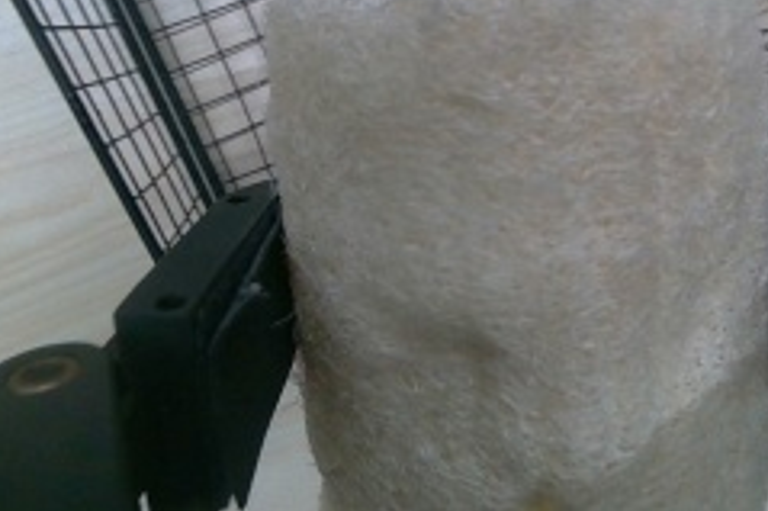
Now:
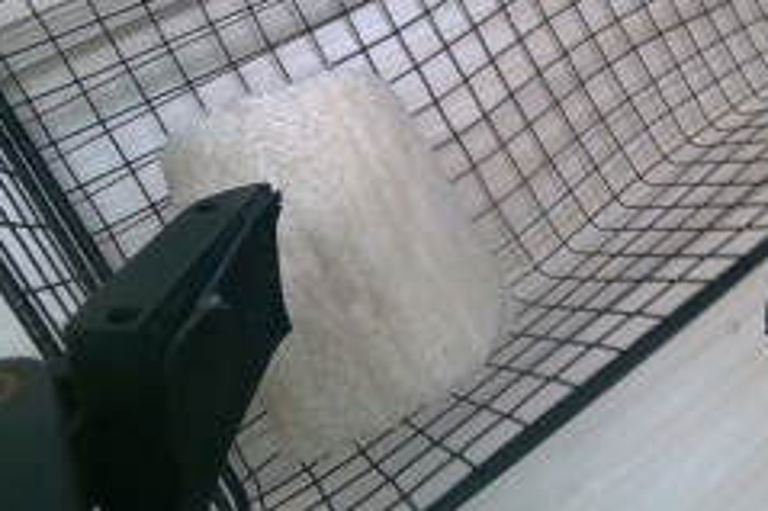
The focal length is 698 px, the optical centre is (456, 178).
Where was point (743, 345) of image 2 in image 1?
hidden
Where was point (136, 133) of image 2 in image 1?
out of view
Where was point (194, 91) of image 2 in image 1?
out of view
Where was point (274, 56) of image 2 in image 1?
out of view
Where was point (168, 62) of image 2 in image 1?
out of view
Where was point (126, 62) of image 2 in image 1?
out of view
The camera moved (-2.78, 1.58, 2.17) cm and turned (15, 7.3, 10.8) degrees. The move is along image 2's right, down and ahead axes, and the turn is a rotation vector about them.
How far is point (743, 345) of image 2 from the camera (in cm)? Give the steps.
Same point in image 1: hidden, so can't triangulate
Estimated depth ≈ 25.8 cm
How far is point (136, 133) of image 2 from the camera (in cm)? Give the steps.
Same point in image 1: out of view, so can't triangulate
Estimated depth ≈ 19.2 cm
